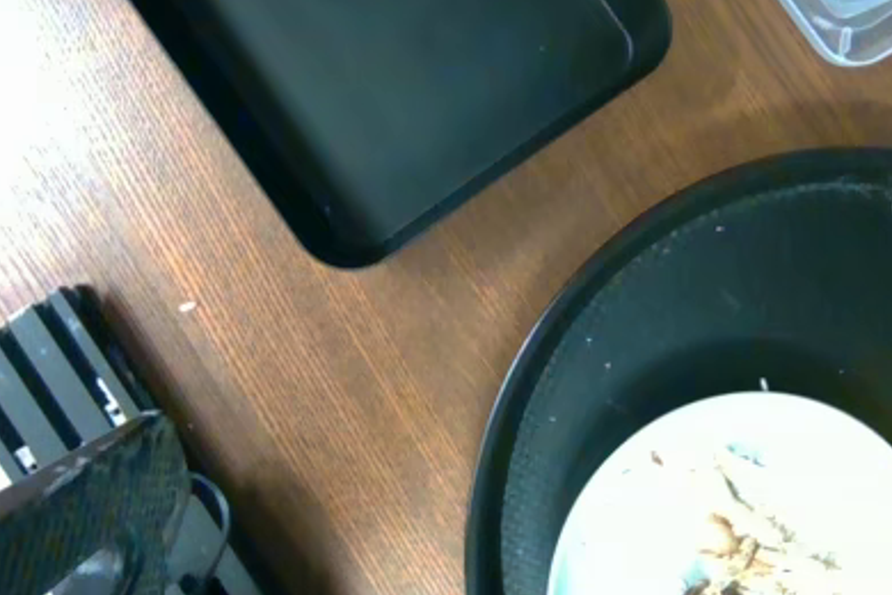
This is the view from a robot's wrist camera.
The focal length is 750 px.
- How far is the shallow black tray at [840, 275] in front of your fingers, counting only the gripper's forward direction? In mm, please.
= 238
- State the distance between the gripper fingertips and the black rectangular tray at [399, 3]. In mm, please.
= 298
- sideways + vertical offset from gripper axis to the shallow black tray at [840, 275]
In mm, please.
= right: 142, down: 127
